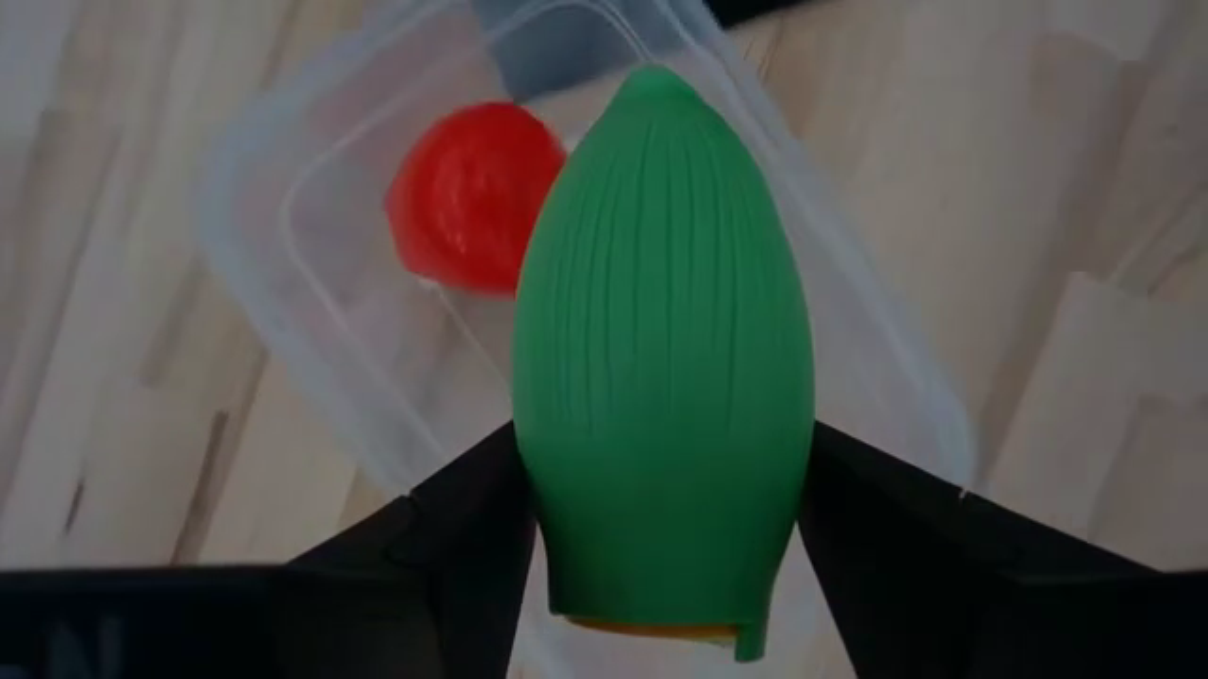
(1) Would the camera flash's light be stronger by the time it reached the green ribbed oval toy than at the red tomato at column 484, row 161?
Options: yes | no
Solution: yes
(2) Would the green ribbed oval toy need a longer hook than the red tomato at column 484, row 161 to pull it in to the camera?
Options: no | yes
Solution: no
